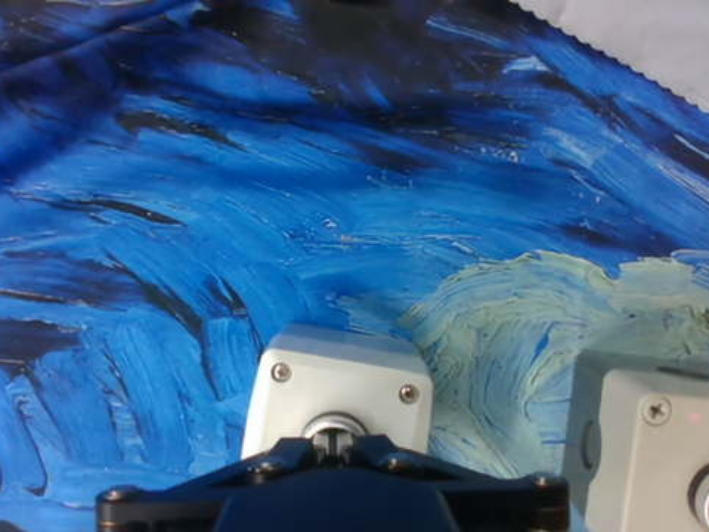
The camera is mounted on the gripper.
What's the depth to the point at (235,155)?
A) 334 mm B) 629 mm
A
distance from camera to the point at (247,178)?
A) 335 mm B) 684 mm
A
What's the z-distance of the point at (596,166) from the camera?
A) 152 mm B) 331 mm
B
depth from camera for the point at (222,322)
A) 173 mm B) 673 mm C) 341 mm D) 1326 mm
C
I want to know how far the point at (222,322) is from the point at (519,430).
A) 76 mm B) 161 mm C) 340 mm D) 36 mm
B
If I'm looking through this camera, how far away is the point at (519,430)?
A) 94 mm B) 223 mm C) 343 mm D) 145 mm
C
